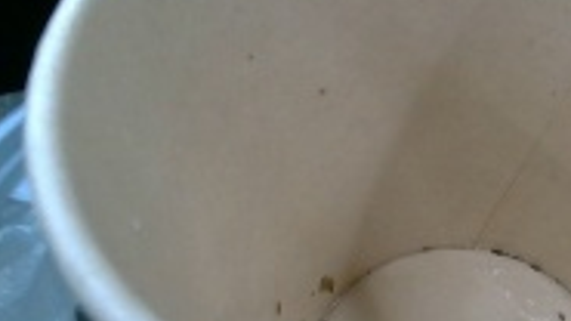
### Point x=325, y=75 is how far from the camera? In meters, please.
Around 0.076 meters.

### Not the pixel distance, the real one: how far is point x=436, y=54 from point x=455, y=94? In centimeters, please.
Around 0.6 centimeters.

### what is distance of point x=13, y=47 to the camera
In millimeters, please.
Around 1413 millimeters.

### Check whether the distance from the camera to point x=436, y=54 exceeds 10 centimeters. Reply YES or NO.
NO.

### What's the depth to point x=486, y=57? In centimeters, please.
Around 7.6 centimeters.

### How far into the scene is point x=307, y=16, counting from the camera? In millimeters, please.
Around 71 millimeters.

